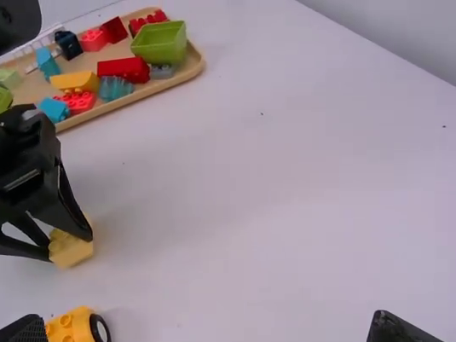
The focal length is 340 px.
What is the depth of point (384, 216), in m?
0.265
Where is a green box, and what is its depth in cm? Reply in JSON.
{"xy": [160, 43], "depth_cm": 46.2}
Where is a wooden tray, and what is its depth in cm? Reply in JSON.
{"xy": [35, 89], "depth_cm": 51.9}
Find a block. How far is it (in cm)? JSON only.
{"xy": [58, 111], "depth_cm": 41.8}
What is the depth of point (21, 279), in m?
0.298
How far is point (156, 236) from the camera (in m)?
0.297
